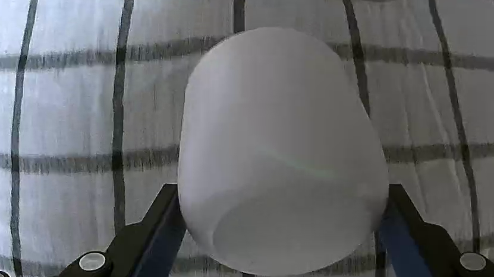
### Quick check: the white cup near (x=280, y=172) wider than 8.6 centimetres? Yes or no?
no

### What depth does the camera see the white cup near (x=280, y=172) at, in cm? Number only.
9.0

